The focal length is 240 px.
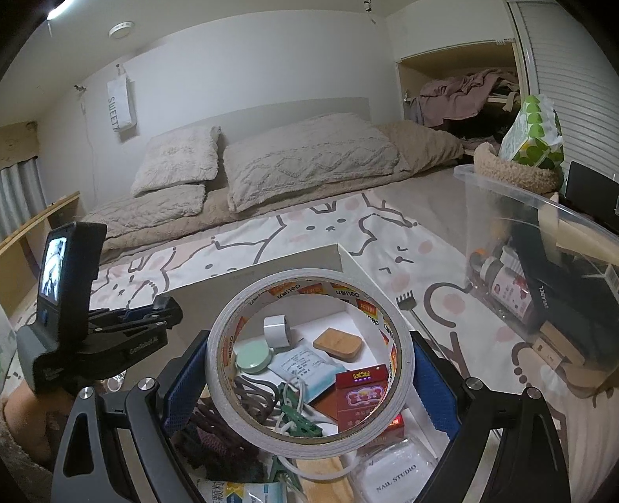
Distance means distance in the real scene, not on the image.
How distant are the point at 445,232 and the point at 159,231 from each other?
2.844 feet

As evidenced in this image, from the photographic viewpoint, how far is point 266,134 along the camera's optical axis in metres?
0.946

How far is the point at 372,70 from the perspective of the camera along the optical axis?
3.410ft

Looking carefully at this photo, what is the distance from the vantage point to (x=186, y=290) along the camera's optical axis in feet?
0.924

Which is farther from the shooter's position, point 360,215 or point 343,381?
point 360,215

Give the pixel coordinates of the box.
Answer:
[269,272]

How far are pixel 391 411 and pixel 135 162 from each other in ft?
4.513

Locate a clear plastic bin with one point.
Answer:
(544, 272)

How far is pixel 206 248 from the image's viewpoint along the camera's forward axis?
2.004 feet

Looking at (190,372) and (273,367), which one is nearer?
(190,372)

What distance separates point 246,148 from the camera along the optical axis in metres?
0.906

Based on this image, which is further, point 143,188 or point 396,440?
point 143,188

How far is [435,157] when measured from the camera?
33.71 inches

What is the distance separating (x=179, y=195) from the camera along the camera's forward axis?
2.595 feet

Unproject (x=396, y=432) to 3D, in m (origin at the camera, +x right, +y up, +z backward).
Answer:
(0.069, -0.142, -0.142)

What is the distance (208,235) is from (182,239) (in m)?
0.118

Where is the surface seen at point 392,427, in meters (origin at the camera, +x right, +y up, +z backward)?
(0.066, -0.136, -0.144)

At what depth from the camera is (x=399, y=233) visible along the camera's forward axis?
0.518 metres

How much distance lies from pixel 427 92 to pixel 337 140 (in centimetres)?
62.6
